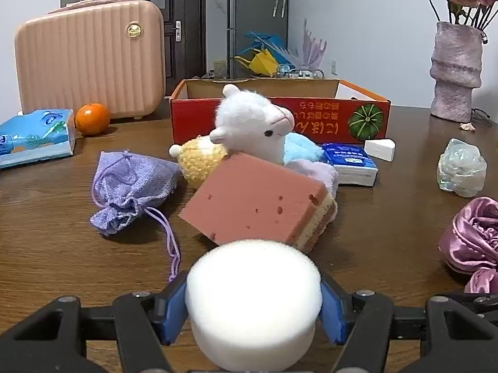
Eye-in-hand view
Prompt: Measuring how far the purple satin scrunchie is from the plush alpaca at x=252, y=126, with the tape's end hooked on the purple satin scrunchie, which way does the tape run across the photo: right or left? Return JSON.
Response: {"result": "left"}

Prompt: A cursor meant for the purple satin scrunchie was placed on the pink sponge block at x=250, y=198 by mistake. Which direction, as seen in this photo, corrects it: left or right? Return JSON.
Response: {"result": "right"}

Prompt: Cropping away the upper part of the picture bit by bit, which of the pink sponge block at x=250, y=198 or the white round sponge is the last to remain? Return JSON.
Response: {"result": "the white round sponge"}

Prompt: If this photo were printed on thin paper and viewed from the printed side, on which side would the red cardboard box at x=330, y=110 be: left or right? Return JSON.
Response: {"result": "right"}

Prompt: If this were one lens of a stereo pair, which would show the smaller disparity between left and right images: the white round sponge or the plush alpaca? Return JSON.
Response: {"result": "the plush alpaca"}

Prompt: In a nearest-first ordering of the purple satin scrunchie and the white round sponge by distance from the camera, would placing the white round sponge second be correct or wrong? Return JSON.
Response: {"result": "wrong"}

